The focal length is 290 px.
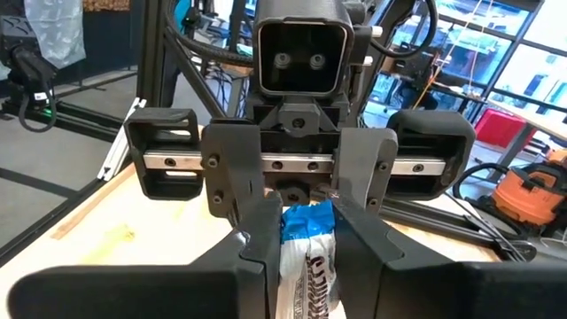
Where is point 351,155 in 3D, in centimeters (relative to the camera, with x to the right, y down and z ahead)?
(3.3, -0.1, 13.5)

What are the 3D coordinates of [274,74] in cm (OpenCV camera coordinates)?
(-0.4, -4.5, 15.7)

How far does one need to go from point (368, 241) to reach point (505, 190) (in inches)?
125.67

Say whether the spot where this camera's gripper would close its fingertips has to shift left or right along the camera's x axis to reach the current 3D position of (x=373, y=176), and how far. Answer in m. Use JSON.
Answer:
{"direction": "right", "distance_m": 0.036}

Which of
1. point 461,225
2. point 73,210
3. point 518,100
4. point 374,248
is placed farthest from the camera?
point 518,100

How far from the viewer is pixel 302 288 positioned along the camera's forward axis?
88 millimetres

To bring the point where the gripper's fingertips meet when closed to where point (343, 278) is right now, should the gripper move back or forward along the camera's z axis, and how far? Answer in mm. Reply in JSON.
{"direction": "back", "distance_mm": 25}

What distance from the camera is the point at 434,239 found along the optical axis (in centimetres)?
55.1

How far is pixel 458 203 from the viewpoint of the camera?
0.694 metres

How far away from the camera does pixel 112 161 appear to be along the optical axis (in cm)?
47.3

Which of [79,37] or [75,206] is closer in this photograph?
[75,206]

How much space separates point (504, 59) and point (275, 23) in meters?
4.768

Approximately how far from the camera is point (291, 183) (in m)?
0.172

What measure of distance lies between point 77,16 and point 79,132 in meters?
2.663

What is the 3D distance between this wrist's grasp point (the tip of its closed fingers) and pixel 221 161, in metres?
0.053

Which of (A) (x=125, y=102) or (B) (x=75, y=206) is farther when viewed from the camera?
(A) (x=125, y=102)

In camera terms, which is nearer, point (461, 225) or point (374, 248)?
point (374, 248)

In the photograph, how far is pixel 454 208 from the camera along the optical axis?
0.659 m

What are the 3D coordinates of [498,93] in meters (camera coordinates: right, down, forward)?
(2.920, -0.855, 3.839)

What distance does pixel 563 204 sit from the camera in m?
2.337

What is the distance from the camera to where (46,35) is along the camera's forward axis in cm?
233.2

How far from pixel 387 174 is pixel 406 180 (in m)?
0.045

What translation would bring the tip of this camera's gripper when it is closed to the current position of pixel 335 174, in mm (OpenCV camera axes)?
(15, -11, 26)

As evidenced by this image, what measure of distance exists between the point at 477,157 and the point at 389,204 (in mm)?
3710

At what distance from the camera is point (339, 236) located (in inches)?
3.39

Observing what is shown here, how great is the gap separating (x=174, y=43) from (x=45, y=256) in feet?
1.110

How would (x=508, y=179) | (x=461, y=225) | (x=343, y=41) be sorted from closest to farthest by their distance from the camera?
1. (x=343, y=41)
2. (x=461, y=225)
3. (x=508, y=179)
